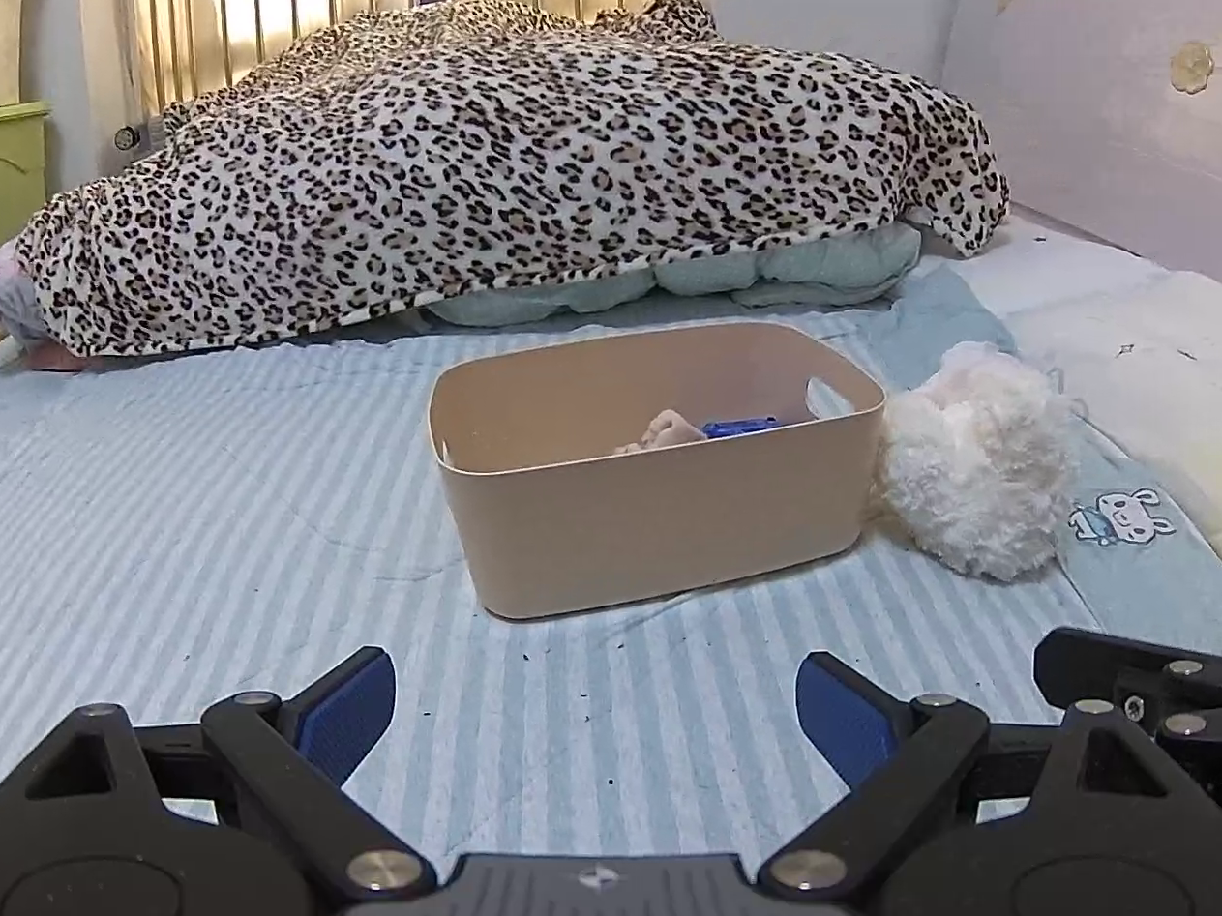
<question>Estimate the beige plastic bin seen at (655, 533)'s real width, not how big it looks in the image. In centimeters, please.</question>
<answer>Approx. 27.8 centimeters.</answer>
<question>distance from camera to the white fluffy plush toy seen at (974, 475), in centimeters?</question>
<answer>Approx. 45.0 centimeters.</answer>
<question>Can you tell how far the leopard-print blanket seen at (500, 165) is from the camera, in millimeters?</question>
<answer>Approx. 818 millimeters.</answer>
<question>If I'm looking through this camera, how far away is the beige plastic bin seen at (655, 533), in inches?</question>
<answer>Approx. 17.2 inches.</answer>
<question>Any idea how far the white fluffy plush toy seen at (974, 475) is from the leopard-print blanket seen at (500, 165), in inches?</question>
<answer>Approx. 25.7 inches.</answer>
